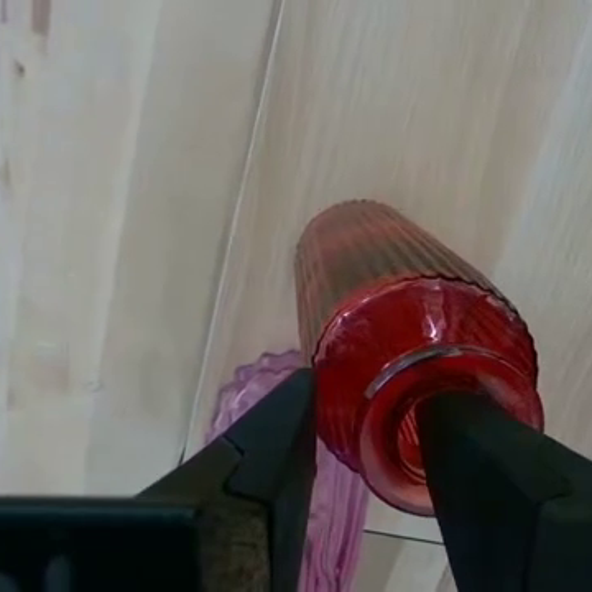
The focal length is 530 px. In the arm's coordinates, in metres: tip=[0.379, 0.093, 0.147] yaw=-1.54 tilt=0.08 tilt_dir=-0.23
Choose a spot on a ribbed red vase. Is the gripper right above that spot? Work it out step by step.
Ribbed red vase: pixel (403, 313)
Where the gripper would land: (373, 393)
Error right in the image ~ 0.005 m
Error up in the image ~ 0.018 m
Image right, in the arm's axes = (cos(yaw), sin(yaw)) = (cos(-1.54), sin(-1.54)) = (0.031, -1.000)
Image up, in the arm's axes = (-sin(yaw), cos(yaw)) = (1.000, 0.031)
Move = error right * image right + error up * image up = 0.005 * (0.031, -1.000) + 0.018 * (1.000, 0.031) = (0.018, -0.004) m
Goal = tip + move = (0.379, 0.093) + (0.018, -0.004) = (0.397, 0.089) m
Distance to move = sqrt(0.018**2 + (-0.004)**2) = 0.018 m
Lined up (within 0.02 m)? 0.018 < 0.02, so yes
